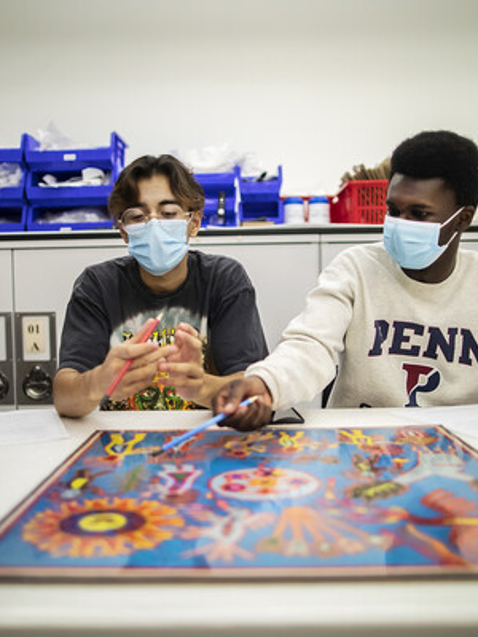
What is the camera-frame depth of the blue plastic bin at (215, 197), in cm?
211.1
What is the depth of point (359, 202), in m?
2.08
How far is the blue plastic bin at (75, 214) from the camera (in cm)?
210.5
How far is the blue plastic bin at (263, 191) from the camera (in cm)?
217.4
